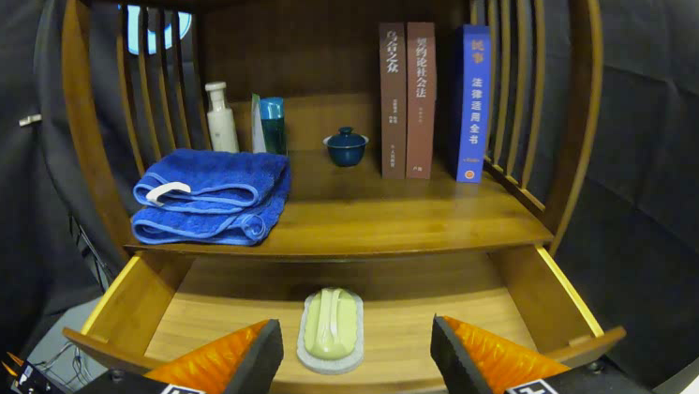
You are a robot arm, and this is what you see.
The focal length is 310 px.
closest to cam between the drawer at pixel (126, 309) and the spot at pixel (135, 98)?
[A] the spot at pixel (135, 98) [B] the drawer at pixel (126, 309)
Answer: [B] the drawer at pixel (126, 309)
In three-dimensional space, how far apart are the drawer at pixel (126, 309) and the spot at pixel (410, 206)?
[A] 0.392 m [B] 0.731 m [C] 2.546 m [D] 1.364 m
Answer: [A] 0.392 m
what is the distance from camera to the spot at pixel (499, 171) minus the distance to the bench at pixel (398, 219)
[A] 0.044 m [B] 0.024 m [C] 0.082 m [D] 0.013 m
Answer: [C] 0.082 m
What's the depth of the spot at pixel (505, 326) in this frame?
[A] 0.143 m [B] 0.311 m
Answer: [B] 0.311 m
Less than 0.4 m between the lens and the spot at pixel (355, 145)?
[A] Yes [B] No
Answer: [B] No
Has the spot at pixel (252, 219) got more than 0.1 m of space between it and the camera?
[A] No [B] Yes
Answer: [B] Yes
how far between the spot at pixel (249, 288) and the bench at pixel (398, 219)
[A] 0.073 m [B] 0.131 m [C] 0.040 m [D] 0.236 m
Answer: [D] 0.236 m
